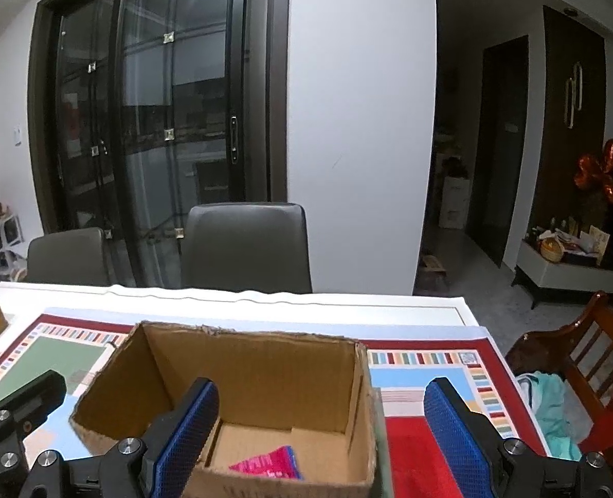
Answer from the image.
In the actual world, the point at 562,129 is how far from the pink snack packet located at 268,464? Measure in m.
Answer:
A string stretched from the point at 562,129 to the pink snack packet located at 268,464 would measure 2.54 meters.
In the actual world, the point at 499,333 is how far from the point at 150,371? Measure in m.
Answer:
A string stretched from the point at 499,333 to the point at 150,371 would measure 1.87 meters.
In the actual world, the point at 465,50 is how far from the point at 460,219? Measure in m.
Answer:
A string stretched from the point at 465,50 to the point at 460,219 would measure 2.02 meters.
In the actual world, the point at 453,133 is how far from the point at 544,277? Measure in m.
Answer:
A string stretched from the point at 453,133 to the point at 544,277 would measure 2.27 meters.
